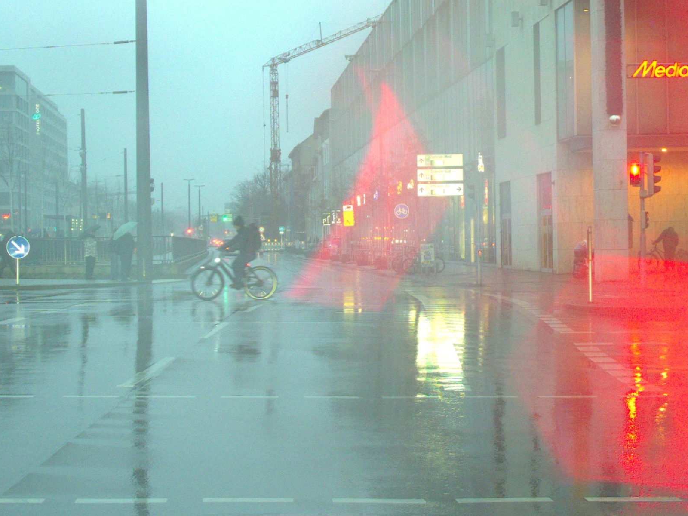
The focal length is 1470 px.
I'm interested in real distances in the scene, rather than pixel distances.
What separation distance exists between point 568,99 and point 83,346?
66.9 feet

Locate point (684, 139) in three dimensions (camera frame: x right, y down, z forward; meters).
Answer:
(11.25, -3.88, 48.85)

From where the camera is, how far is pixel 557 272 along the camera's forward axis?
5640 centimetres

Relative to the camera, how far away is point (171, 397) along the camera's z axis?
12970 mm

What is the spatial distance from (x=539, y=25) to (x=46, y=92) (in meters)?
22.8

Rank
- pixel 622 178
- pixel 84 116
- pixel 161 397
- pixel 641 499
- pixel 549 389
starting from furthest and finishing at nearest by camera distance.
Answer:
pixel 549 389 → pixel 622 178 → pixel 84 116 → pixel 161 397 → pixel 641 499

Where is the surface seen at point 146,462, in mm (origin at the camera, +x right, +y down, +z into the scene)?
(-1260, 1293, 9389)

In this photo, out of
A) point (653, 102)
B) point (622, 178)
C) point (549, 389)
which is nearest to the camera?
point (622, 178)

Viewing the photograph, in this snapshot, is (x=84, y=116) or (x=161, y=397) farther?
(x=84, y=116)

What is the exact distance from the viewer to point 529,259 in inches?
2300

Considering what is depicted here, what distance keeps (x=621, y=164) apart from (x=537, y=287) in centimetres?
1212

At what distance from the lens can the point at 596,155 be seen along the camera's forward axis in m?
51.1

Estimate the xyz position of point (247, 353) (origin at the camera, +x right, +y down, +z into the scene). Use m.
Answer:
(-2.05, 2.02, 31.24)

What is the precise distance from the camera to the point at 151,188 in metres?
45.6

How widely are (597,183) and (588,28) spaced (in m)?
5.58

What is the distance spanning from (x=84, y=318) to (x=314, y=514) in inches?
1283

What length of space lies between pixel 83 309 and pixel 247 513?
32.2m

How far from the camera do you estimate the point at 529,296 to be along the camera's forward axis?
56.6 meters

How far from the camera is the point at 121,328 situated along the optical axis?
39.7m

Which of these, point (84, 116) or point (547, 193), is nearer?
point (84, 116)

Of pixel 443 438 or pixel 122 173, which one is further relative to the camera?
pixel 443 438

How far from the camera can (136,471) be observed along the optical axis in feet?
30.1

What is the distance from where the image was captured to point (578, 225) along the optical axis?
51.0 m
